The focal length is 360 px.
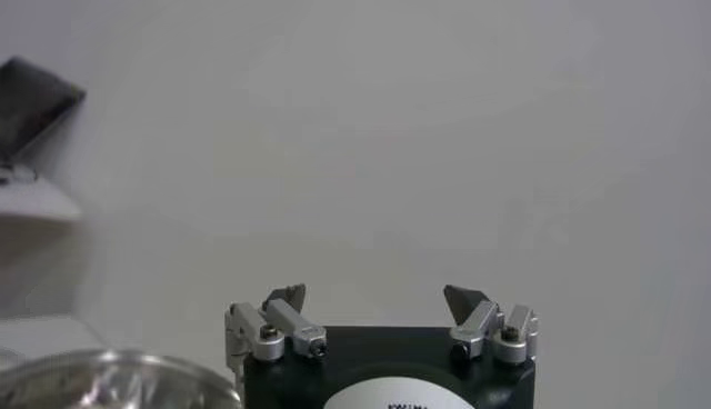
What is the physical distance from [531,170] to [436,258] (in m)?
0.178

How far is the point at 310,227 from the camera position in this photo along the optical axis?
2.018 ft

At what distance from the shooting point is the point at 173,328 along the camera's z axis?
69.1 cm

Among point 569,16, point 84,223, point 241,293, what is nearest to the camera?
point 569,16

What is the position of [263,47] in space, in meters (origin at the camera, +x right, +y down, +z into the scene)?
(-0.193, -0.319, 0.729)

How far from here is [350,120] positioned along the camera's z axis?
62.2 centimetres

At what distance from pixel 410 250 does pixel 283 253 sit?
223mm

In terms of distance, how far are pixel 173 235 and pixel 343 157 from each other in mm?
394

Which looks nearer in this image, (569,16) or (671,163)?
(671,163)

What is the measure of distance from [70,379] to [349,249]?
0.373m

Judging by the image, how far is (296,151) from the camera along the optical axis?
65.4 cm

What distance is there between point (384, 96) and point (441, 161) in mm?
151

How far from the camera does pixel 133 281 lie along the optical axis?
75.4 cm

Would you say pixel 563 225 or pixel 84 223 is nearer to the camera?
pixel 563 225

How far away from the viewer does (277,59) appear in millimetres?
710

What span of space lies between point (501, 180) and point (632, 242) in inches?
6.71

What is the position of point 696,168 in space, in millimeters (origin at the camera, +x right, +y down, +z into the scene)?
(401, -45, 431)

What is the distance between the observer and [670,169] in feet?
1.436

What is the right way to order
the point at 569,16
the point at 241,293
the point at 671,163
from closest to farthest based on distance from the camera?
the point at 671,163 < the point at 569,16 < the point at 241,293

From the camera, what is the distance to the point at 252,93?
71.9 cm

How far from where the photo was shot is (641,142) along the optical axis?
1.501 ft

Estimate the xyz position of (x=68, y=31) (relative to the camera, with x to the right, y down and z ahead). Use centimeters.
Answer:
(-82.5, -49.3, 102.1)

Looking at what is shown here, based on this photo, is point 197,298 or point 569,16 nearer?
point 569,16
